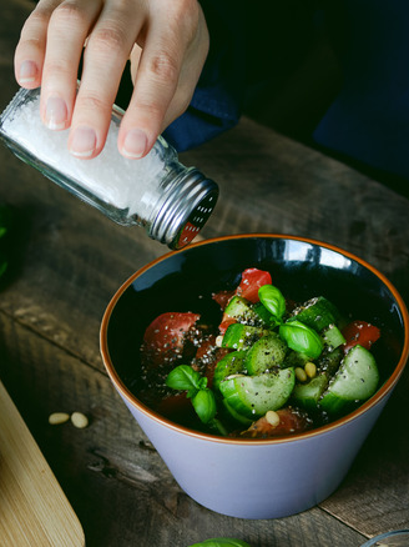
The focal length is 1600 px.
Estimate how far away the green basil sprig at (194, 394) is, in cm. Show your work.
Edge pixels: (173, 368), (217, 413)
Real size ≈ 2.8 cm
Size in pixels = sqrt((217 - 173)^2 + (413 - 368)^2) = 63 px
Distance = focal length * real size / size in pixels = 1600 * 2.8 / 63 = 71.1 cm
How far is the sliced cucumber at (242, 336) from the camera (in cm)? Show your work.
Edge pixels: (229, 325), (267, 333)
Real size ≈ 1.8 cm
Size in pixels = sqrt((267 - 229)^2 + (333 - 325)^2) = 39 px
Distance = focal length * real size / size in pixels = 1600 * 1.8 / 39 = 73.8 cm
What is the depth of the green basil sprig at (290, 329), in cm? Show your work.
Edge pixels: (258, 289), (318, 357)
Real size ≈ 4.0 cm
Size in pixels = sqrt((318 - 258)^2 + (357 - 289)^2) = 91 px
Distance = focal length * real size / size in pixels = 1600 * 4.0 / 91 = 70.3 cm
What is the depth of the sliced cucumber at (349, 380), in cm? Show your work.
Edge pixels: (365, 348), (328, 415)
Real size ≈ 3.4 cm
Size in pixels = sqrt((365 - 328)^2 + (415 - 348)^2) = 77 px
Distance = focal length * real size / size in pixels = 1600 * 3.4 / 77 = 70.6 cm
